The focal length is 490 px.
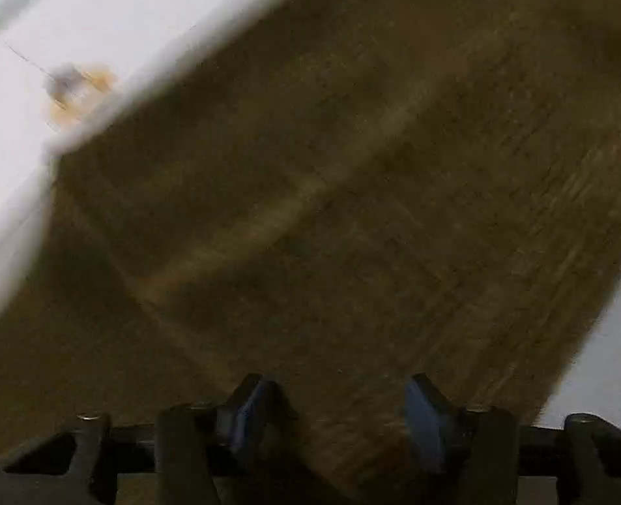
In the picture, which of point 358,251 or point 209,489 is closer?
point 209,489

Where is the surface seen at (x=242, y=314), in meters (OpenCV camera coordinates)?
(-0.025, 0.022, 0.172)

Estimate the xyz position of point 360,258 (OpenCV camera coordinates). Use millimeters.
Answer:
(18, 2, 175)

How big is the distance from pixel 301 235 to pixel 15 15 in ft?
1.525

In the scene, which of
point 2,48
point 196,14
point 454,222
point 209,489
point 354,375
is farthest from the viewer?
point 2,48

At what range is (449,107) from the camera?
20.2 cm

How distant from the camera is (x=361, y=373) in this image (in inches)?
5.96

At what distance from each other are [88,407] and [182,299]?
0.182 ft

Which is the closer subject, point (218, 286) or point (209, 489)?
point (209, 489)

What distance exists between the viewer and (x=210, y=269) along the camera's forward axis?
0.183 m

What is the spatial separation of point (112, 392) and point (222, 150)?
0.113m

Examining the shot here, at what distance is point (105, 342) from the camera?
0.177 m

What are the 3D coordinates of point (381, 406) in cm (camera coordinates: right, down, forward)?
(2.1, 4.7, 14.2)

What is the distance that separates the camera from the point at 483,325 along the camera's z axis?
152 mm

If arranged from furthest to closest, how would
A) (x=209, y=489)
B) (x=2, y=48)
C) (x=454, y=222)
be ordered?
(x=2, y=48) > (x=454, y=222) > (x=209, y=489)

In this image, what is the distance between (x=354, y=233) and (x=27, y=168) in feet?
0.727

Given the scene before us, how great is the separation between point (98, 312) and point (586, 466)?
0.592ft

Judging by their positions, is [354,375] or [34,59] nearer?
[354,375]

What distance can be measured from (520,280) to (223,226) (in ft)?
0.377

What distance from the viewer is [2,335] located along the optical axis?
0.638 ft

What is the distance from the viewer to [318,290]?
172 mm

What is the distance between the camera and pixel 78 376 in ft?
0.554

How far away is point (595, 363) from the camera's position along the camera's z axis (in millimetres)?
150
